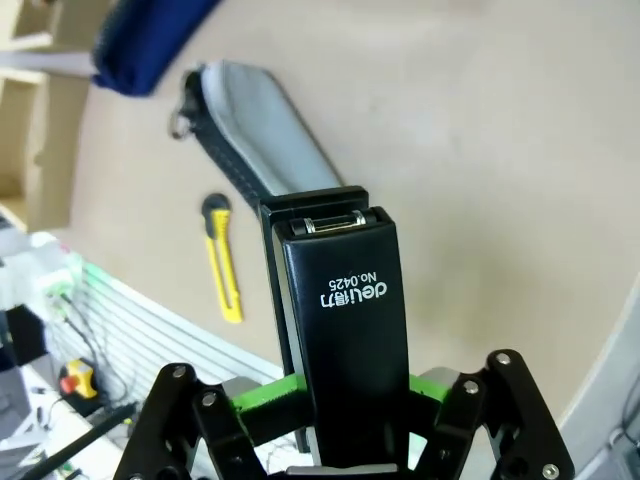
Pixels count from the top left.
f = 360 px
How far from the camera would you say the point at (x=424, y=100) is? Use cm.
roughly 29.6cm

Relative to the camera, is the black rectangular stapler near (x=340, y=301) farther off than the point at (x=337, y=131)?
nope

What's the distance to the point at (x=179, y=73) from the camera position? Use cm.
roughly 37.2cm

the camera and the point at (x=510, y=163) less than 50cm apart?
yep

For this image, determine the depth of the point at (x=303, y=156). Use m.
roughly 0.312m

